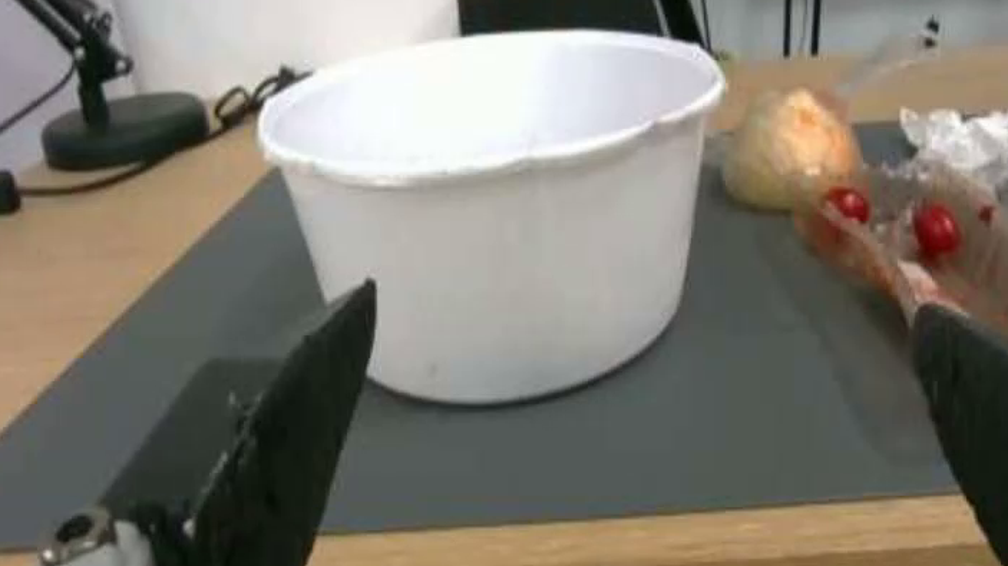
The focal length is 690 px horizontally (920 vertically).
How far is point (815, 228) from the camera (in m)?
0.39
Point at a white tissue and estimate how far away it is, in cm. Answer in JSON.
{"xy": [977, 146], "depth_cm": 43.5}
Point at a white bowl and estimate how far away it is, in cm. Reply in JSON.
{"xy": [504, 178], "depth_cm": 24.4}
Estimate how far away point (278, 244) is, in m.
0.45
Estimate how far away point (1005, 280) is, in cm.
32.7
